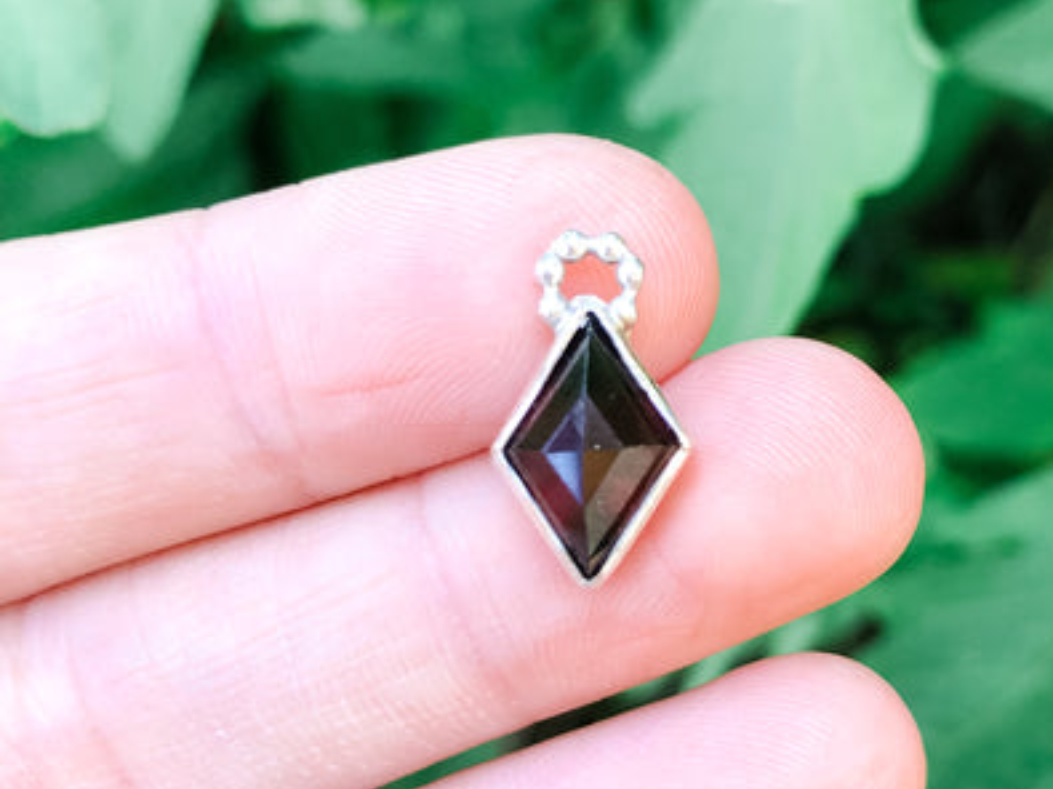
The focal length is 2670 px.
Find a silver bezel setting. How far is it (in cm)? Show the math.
Position in the image: (651, 398)
Edge pixels: (579, 251), (598, 585)
Span in the image = √((598 - 579)² + (585 - 251)²) = 335 px
Actual span ≈ 1.7 cm
Distance = focal length · actual span / span in the image = 2670 · 1.7 / 335 = 13.5 cm
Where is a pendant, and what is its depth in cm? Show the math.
Position in the image: (590, 419)
Edge pixels: (582, 233), (593, 585)
Span in the image = √((593 - 582)² + (585 - 233)²) = 352 px
Actual span ≈ 1.8 cm
Distance = focal length · actual span / span in the image = 2670 · 1.8 / 352 = 13.7 cm
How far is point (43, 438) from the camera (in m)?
0.14
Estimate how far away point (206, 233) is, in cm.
13.9
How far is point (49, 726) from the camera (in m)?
0.14
